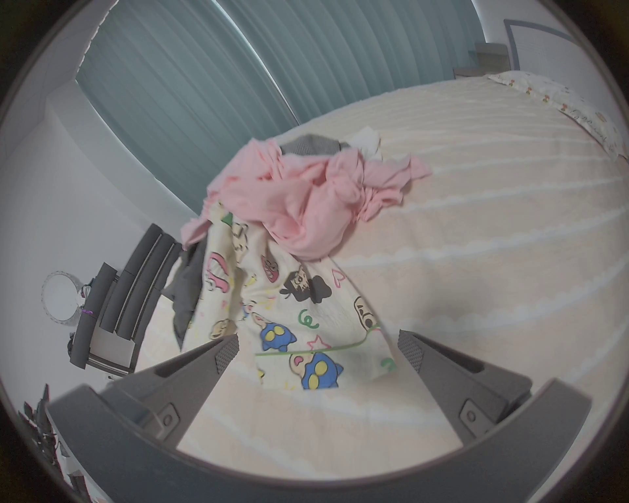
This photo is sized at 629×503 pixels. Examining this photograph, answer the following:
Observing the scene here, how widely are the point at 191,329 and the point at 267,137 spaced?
1.448 metres

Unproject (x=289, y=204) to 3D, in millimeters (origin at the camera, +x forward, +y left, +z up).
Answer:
(194, 29, 55)

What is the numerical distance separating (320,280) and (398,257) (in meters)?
0.092

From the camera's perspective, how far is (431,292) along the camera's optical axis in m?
0.137

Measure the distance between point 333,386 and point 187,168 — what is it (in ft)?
6.900

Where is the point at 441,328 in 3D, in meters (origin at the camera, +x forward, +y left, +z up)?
(0.115, -0.107, -0.065)

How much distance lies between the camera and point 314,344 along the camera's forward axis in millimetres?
164

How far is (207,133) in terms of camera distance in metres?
1.138

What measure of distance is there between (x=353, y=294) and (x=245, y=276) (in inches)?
5.52

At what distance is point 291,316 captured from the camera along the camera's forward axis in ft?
0.583

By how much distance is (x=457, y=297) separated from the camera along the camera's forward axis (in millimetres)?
121

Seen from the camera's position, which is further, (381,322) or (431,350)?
(381,322)

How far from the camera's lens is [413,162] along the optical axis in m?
0.230

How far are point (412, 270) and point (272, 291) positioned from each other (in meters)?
0.155

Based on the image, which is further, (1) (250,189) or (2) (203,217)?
(2) (203,217)

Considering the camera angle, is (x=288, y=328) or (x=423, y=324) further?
(x=288, y=328)

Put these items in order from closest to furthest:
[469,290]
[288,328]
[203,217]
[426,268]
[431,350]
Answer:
[431,350] → [469,290] → [426,268] → [288,328] → [203,217]

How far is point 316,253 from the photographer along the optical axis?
0.189 metres

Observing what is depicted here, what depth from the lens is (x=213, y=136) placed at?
3.823 feet

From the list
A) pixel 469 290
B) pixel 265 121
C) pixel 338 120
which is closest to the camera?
pixel 469 290

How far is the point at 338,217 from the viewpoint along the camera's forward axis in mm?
183

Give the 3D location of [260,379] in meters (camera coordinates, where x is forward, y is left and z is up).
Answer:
(0.163, 0.062, -0.148)

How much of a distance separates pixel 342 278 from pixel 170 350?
15.96 inches
